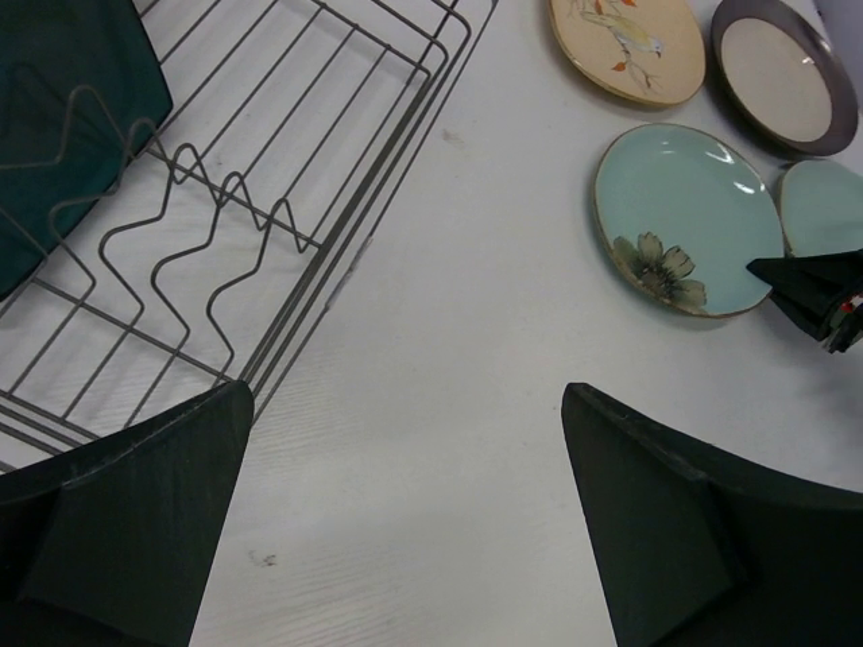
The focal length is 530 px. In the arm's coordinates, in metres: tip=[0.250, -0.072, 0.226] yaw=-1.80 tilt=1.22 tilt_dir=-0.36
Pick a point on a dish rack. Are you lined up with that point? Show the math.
Dish rack: pixel (205, 268)
Spot straight below the gripper: (308, 454)
Error right in the picture ≈ -0.078 m
Error up in the picture ≈ 0.118 m
Picture right, in the arm's axes = (cos(yaw), sin(yaw)) = (cos(-1.80), sin(-1.80)) = (-0.227, -0.974)
Picture up, in the arm's axes = (-sin(yaw), cos(yaw)) = (0.974, -0.227)
Move = error right * picture right + error up * picture up = -0.078 * (-0.227, -0.974) + 0.118 * (0.974, -0.227) = (0.133, 0.049) m
New position = tip + move = (0.250, -0.072) + (0.133, 0.049) = (0.383, -0.023) m
Distance to move = sqrt(0.133^2 + 0.049^2) = 0.142 m
Lined up (within 0.02 m)? 0.142 >= 0.02, so no
